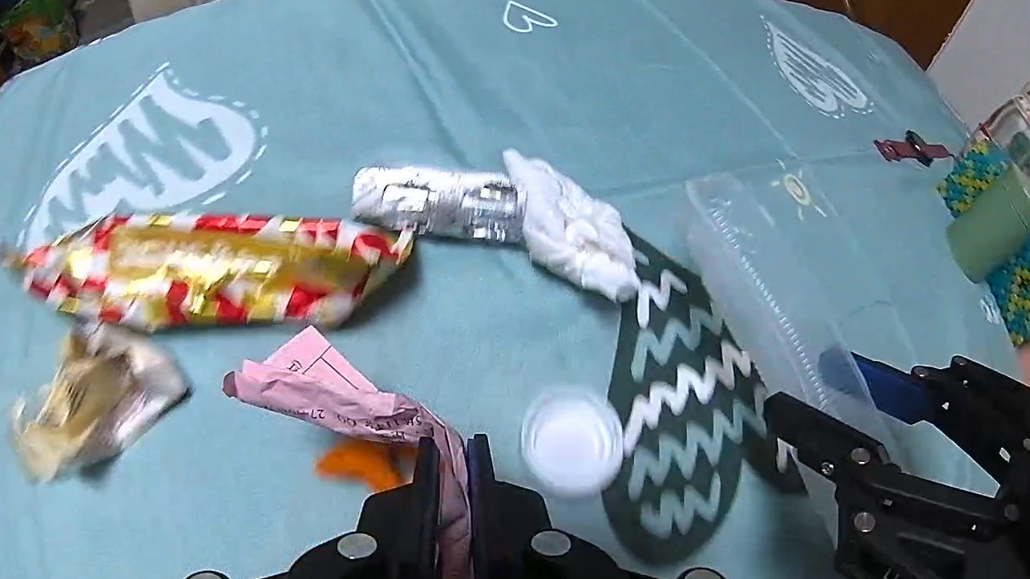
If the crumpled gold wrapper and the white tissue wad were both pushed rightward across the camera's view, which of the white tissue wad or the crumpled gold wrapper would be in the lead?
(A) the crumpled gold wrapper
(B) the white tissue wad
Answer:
B
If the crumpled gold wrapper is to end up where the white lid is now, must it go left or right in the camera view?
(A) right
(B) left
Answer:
A
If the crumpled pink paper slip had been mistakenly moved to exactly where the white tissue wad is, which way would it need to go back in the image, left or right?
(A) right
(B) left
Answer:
B
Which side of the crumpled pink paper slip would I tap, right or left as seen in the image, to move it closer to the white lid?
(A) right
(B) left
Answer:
B
